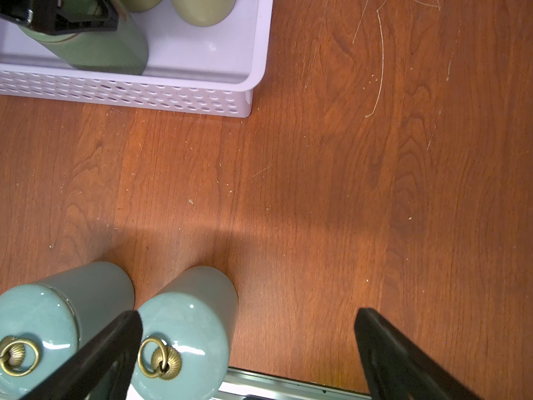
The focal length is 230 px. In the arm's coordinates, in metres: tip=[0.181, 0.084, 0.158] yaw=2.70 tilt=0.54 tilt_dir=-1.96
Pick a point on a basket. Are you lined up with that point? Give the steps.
Basket: at (205, 66)
Where the gripper would land: (255, 257)
Error right in the image ≈ -0.058 m
Error up in the image ≈ 0.198 m
Image right, in the arm's axes = (cos(yaw), sin(yaw)) = (cos(2.70), sin(2.70)) = (-0.904, 0.427)
Image up, in the arm's axes = (-sin(yaw), cos(yaw)) = (-0.427, -0.904)
Move = error right × image right + error up × image up = -0.058 × (-0.904, 0.427) + 0.198 × (-0.427, -0.904) = (-0.032, -0.204) m
Target = tip + move = (0.181, 0.084) + (-0.032, -0.204) = (0.149, -0.120) m
Distance to move = √((-0.032)² + (-0.204)²) = 0.206 m
Lined up (within 0.02 m)? 0.206 ≥ 0.02, so no
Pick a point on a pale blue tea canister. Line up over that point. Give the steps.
Pale blue tea canister: at (46, 316)
Where the gripper would land: (255, 257)
Error right in the image ≈ -0.149 m
Error up in the image ≈ -0.026 m
Image right, in the arm's axes = (cos(yaw), sin(yaw)) = (cos(2.70), sin(2.70)) = (-0.904, 0.427)
Image up, in the arm's axes = (-sin(yaw), cos(yaw)) = (-0.427, -0.904)
Move = error right × image right + error up × image up = -0.149 × (-0.904, 0.427) + (-0.026) × (-0.427, -0.904) = (0.146, -0.040) m
Target = tip + move = (0.181, 0.084) + (0.146, -0.040) = (0.327, 0.044) m
Distance to move = √(0.146² + (-0.040)²) = 0.151 m
Lined up before moving (within 0.02 m)? 0.151 ≥ 0.02, so no
